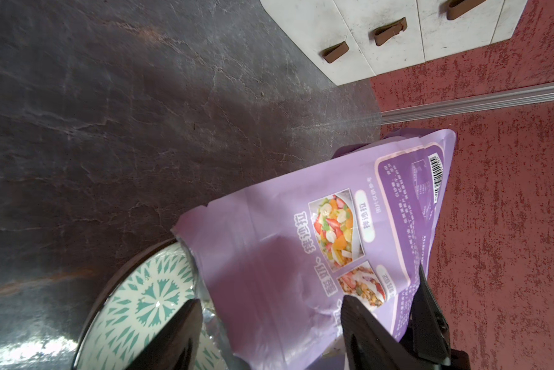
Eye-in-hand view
What move do the gripper fingers need, in their own frame, to reach the soft lilac foil pouch? (Unit: cm) Round it. Number only. Use signs: + is left and up and forward.
0, 1, 2

